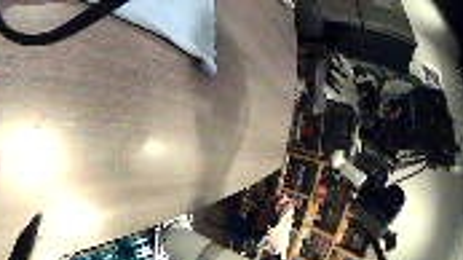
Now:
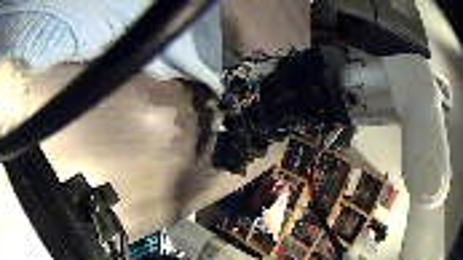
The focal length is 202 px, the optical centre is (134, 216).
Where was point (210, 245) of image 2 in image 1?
[208, 249]
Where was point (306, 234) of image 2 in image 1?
[315, 253]
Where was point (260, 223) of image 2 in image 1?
[267, 244]
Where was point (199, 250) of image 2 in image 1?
[196, 256]
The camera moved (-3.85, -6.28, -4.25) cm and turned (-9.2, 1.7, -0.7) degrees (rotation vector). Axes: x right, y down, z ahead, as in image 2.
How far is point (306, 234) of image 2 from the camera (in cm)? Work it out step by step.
Same point in image 1: (315, 253)
Lens distortion: too large to triangulate
Depth ≈ 188.3 cm
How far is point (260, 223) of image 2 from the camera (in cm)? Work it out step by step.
Same point in image 1: (267, 244)
Lens distortion: too large to triangulate
Depth ≈ 154.3 cm
